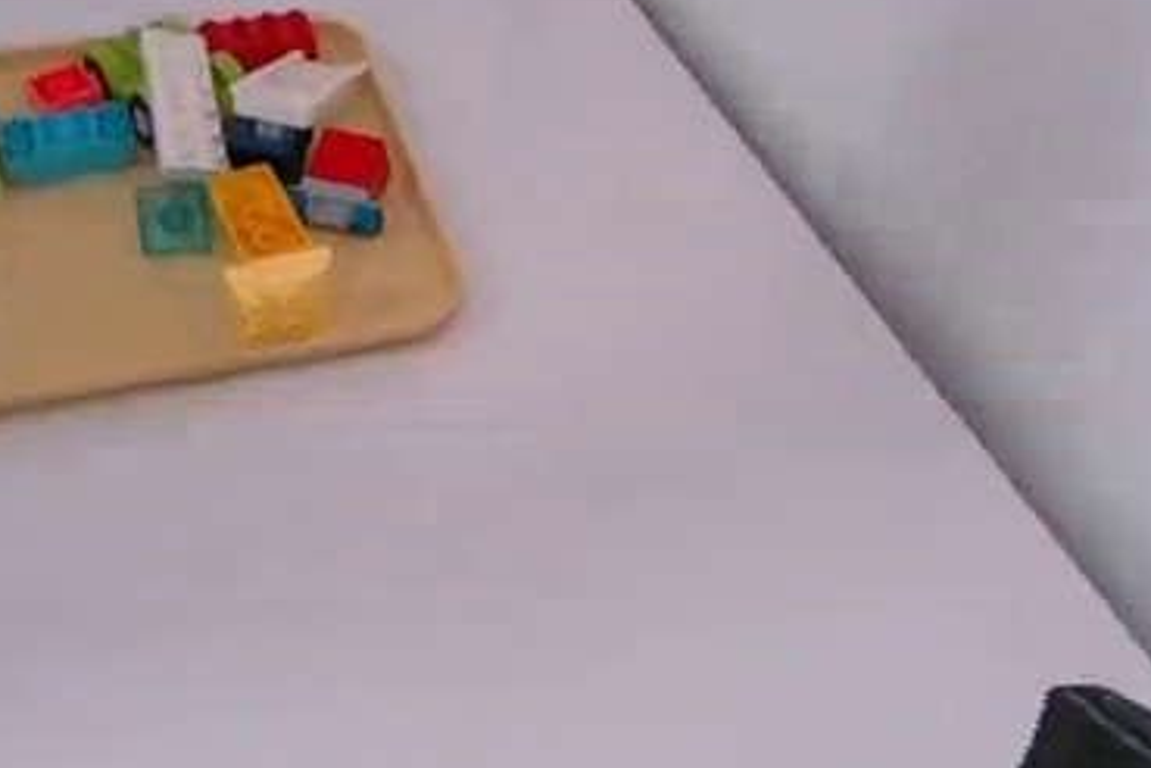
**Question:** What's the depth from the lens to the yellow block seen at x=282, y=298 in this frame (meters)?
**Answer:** Approximately 0.528 m.

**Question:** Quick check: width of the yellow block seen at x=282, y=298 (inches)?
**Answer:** The yellow block seen at x=282, y=298: about 1.7 in.

